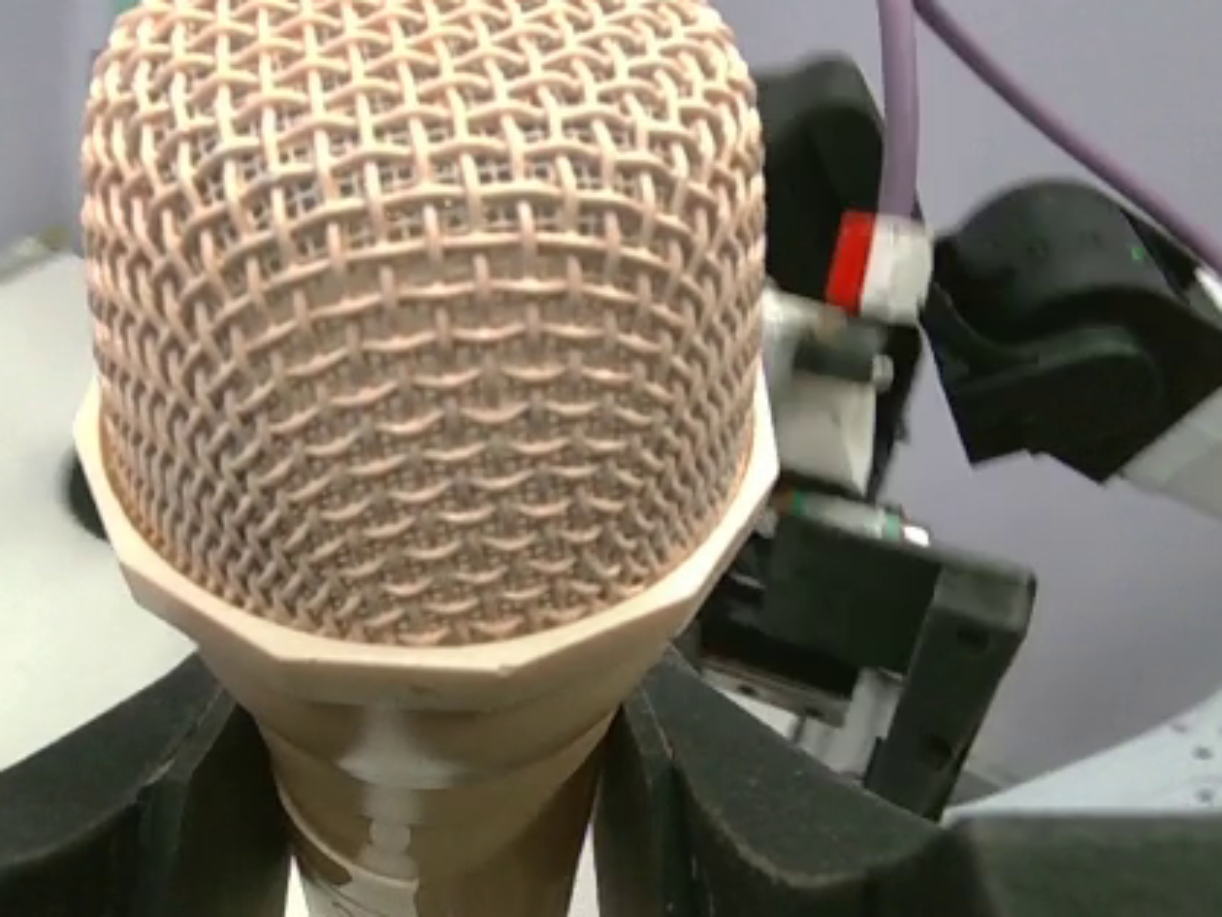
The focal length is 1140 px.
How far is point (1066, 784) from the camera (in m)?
0.522
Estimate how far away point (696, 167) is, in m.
0.069
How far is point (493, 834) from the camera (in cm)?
10.3
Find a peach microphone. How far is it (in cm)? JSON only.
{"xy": [429, 455], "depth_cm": 6.8}
